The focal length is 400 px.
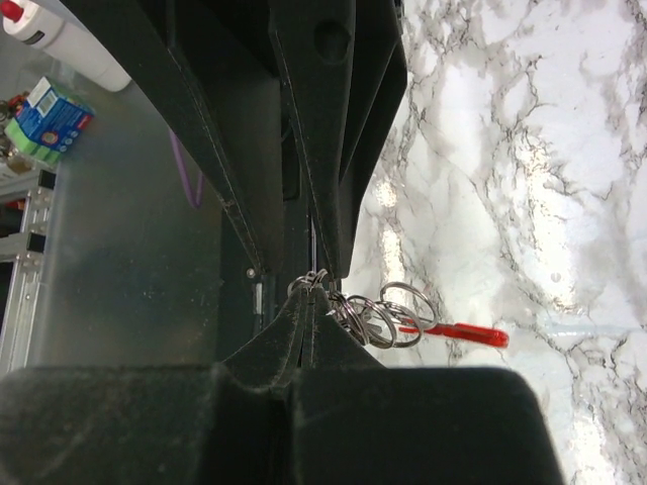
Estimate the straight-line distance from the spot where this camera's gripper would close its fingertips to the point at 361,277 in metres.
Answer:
0.28

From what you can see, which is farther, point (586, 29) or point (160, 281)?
point (160, 281)

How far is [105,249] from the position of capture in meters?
0.60

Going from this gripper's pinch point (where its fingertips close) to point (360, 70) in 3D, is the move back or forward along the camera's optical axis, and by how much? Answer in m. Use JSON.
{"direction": "back", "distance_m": 0.027}

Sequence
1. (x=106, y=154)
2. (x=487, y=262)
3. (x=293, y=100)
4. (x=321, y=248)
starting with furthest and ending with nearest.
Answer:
(x=106, y=154)
(x=487, y=262)
(x=321, y=248)
(x=293, y=100)

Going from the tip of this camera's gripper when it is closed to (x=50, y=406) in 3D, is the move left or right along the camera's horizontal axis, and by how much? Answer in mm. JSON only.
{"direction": "left", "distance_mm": 17}

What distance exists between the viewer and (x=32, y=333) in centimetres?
63.4

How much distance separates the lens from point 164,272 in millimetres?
541

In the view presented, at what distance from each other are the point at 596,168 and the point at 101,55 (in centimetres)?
69.0

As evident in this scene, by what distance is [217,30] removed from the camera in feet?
0.36

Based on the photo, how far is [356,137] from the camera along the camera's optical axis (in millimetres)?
125

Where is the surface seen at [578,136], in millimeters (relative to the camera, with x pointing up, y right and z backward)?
(99, 232, -361)

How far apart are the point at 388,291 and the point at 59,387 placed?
0.38m

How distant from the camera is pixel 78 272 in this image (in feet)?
2.04

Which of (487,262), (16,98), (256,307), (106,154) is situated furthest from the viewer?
(16,98)

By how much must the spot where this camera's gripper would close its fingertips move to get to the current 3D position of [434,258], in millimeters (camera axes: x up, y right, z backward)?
(6, 113, -244)

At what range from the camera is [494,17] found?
1.382 feet

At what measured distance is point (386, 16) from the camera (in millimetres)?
112

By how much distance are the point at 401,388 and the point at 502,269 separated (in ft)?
1.20

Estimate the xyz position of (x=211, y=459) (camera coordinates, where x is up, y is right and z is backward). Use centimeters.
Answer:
(-2.1, -1.1, -3.8)

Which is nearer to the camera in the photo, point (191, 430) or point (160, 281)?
point (191, 430)

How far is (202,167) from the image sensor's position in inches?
4.66

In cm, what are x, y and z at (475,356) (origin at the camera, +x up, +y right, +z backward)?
(-10.1, 13.5, -35.8)

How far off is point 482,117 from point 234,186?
35.7 centimetres

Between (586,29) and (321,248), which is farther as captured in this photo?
(586,29)

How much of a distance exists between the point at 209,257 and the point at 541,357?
1.266ft
